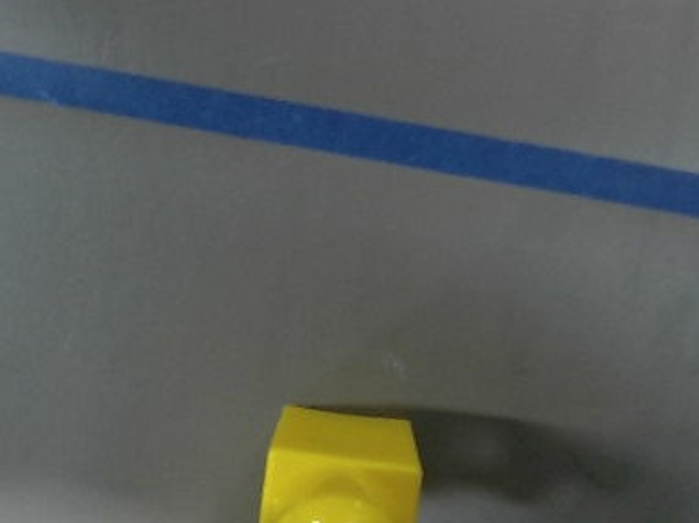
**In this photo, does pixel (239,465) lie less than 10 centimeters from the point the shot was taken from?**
no

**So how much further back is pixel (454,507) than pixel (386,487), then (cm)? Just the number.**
3.8

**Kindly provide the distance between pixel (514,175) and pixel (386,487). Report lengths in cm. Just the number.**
7.8

